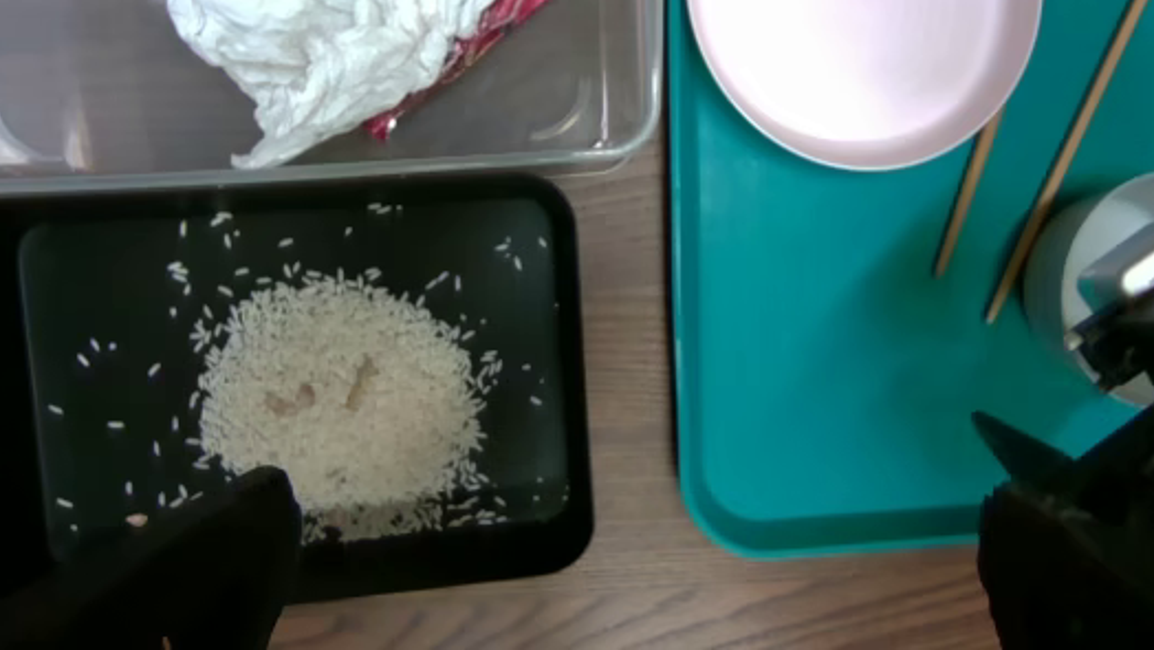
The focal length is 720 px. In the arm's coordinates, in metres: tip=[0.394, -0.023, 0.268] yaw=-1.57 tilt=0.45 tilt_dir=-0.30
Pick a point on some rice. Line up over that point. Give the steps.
Rice: pixel (368, 432)
Where the gripper would land: (565, 305)
Gap right in the picture ≈ -0.096 m
Gap up in the picture ≈ -0.063 m
Picture right, in the arm's axes = (cos(yaw), sin(yaw)) = (cos(-1.57), sin(-1.57)) = (0.001, -1.000)
Picture up, in the arm's axes = (-sin(yaw), cos(yaw)) = (1.000, 0.001)
Move = gap right × picture right + gap up × picture up = -0.096 × (0.001, -1.000) + (-0.063) × (1.000, 0.001) = (-0.063, 0.096) m
New position = tip + move = (0.394, -0.023) + (-0.063, 0.096) = (0.331, 0.073) m
Length of the move = √((-0.063)² + 0.096²) = 0.115 m
Already lined up (within 0.02 m)? 0.115 ≥ 0.02, so no
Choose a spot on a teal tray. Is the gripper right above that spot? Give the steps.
Teal tray: pixel (844, 360)
Where the gripper would land: (565, 305)
Gap right in the picture ≈ 0.150 m
Gap up in the picture ≈ -0.030 m
Picture right, in the arm's axes = (cos(yaw), sin(yaw)) = (cos(-1.57), sin(-1.57)) = (0.001, -1.000)
Picture up, in the arm's axes = (-sin(yaw), cos(yaw)) = (1.000, 0.001)
Move = gap right × picture right + gap up × picture up = 0.150 × (0.001, -1.000) + (-0.030) × (1.000, 0.001) = (-0.030, -0.150) m
New position = tip + move = (0.394, -0.023) + (-0.030, -0.150) = (0.364, -0.173) m
Length of the move = √((-0.030)² + (-0.150)²) = 0.153 m
Lined up (within 0.02 m)? 0.153 ≥ 0.02, so no
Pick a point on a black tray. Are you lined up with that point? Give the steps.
Black tray: pixel (51, 263)
Where the gripper would land: (565, 305)
Gap right in the picture ≈ -0.239 m
Gap up in the picture ≈ 0.020 m
Picture right, in the arm's axes = (cos(yaw), sin(yaw)) = (cos(-1.57), sin(-1.57)) = (0.001, -1.000)
Picture up, in the arm's axes = (-sin(yaw), cos(yaw)) = (1.000, 0.001)
Move = gap right × picture right + gap up × picture up = -0.239 × (0.001, -1.000) + 0.020 × (1.000, 0.001) = (0.020, 0.239) m
New position = tip + move = (0.394, -0.023) + (0.020, 0.239) = (0.414, 0.216) m
Length of the move = √(0.020² + 0.239²) = 0.240 m
Lined up (within 0.02 m)? 0.240 ≥ 0.02, so no
